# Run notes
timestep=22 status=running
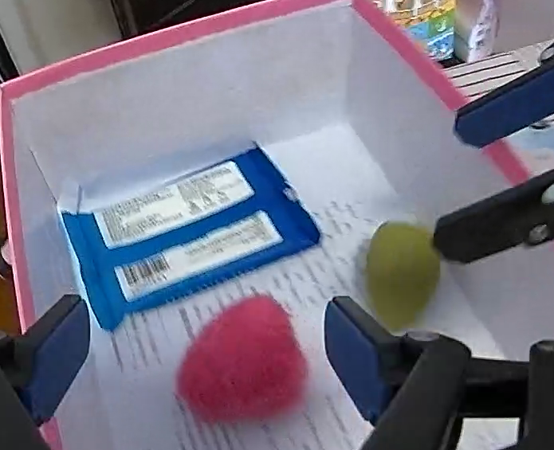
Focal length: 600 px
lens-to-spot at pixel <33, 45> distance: 100.3 cm.
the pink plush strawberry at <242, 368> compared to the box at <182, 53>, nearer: The pink plush strawberry.
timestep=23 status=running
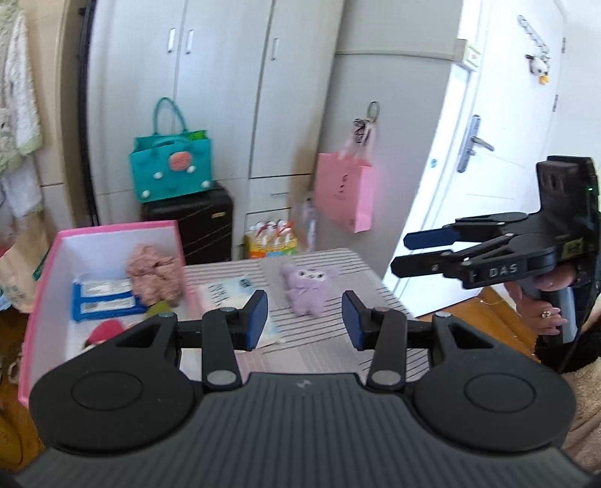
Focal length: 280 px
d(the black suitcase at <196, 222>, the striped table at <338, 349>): 76.7 cm.
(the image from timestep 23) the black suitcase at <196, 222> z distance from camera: 98.0 cm.
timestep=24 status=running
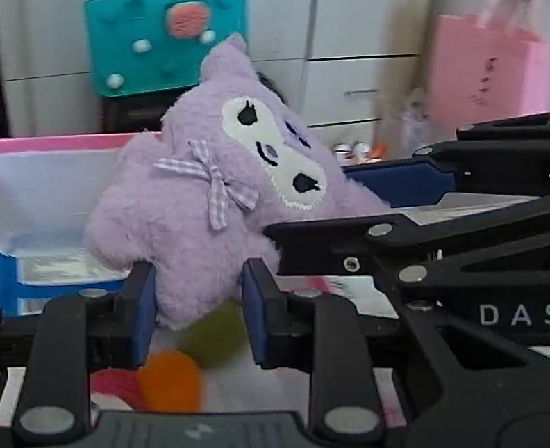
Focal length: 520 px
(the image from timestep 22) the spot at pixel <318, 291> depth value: 32.1 cm.
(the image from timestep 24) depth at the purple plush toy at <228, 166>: 16.7 cm.
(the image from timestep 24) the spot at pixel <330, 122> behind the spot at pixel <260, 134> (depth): 117.6 cm.
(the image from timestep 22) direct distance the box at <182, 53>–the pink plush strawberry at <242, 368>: 16.5 cm.
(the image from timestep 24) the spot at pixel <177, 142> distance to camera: 17.1 cm.
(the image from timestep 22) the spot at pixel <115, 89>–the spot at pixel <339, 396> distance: 19.8 cm.
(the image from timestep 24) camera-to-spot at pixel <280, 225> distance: 16.3 cm.
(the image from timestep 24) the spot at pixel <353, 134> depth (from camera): 141.0 cm.
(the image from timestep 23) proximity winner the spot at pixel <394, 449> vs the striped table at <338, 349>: The spot at pixel <394, 449>.
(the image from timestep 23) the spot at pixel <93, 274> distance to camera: 37.0 cm.
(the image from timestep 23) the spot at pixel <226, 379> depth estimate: 5.9 cm.
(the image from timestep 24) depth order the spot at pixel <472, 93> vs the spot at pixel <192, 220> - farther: The spot at pixel <472, 93>.
